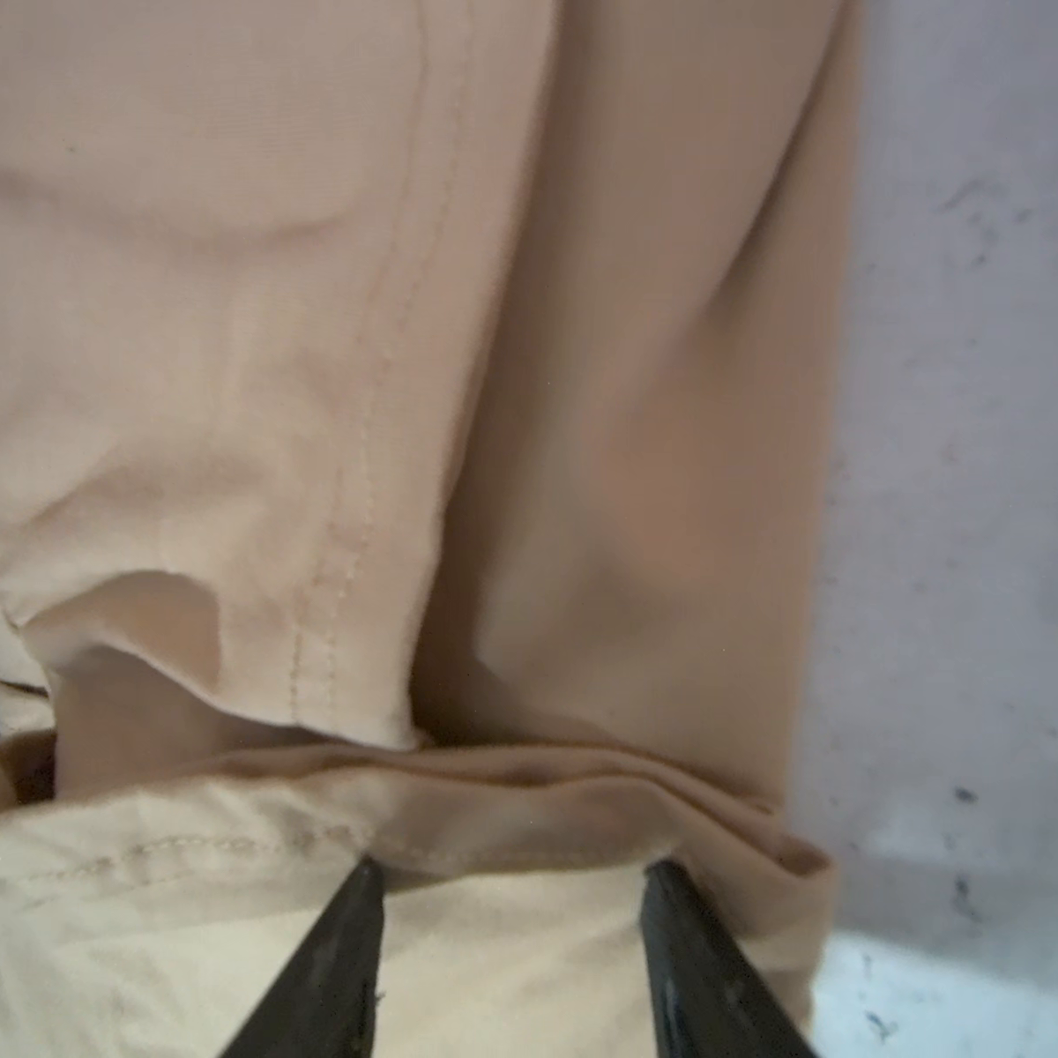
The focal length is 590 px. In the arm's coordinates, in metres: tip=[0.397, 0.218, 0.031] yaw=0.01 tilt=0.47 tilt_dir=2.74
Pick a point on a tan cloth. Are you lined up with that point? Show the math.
Tan cloth: at (234, 320)
Where the gripper would land: (508, 897)
Error right in the image ≈ -0.045 m
Error up in the image ≈ 0.081 m
Image right, in the arm's axes = (cos(yaw), sin(yaw)) = (cos(0.01), sin(0.01)) = (1.000, 0.010)
Image up, in the arm's axes = (-sin(yaw), cos(yaw)) = (-0.010, 1.000)
Move = error right * image right + error up * image up = -0.045 * (1.000, 0.010) + 0.081 * (-0.010, 1.000) = (-0.046, 0.081) m
Goal = tip + move = (0.397, 0.218) + (-0.046, 0.081) = (0.351, 0.299) m
Distance to move = sqrt((-0.046)^2 + 0.081^2) = 0.093 m
Lined up (within 0.02 m)? 0.093 >= 0.02, so no
